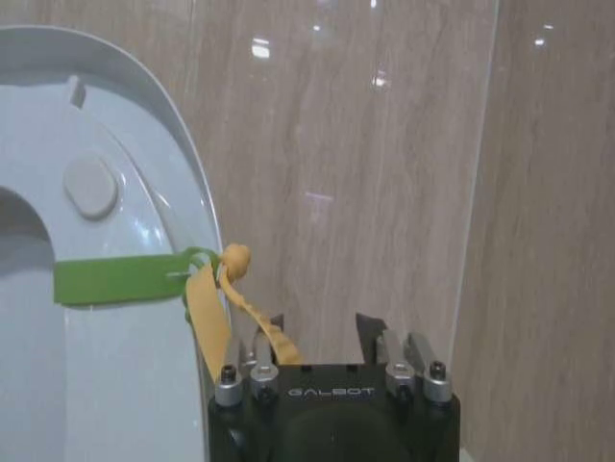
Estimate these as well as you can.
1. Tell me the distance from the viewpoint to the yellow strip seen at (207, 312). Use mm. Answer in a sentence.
The z-distance from the camera to the yellow strip seen at (207, 312) is 172 mm.
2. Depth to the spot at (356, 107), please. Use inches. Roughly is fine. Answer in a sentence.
The spot at (356, 107) is at a depth of 20 in.
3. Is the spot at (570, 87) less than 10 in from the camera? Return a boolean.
false
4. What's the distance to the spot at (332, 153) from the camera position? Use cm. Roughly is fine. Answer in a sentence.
The depth of the spot at (332, 153) is 50 cm.
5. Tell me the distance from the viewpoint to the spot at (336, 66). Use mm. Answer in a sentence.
Measured from the camera, the spot at (336, 66) is 492 mm away.
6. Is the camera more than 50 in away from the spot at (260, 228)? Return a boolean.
false
